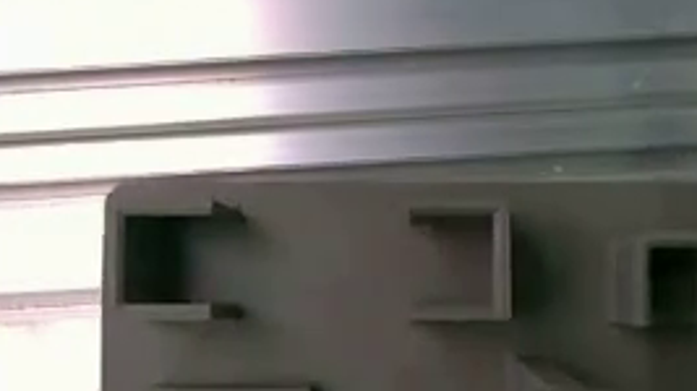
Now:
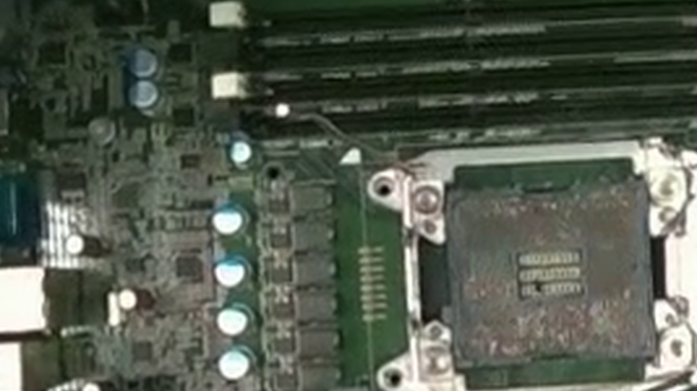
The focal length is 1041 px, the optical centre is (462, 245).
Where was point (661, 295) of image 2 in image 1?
out of view
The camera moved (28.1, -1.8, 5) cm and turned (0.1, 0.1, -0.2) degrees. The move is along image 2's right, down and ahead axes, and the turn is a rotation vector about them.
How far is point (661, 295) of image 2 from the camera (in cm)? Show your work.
In image 1: out of view, so can't triangulate
Depth by eye ≈ 30.0 cm
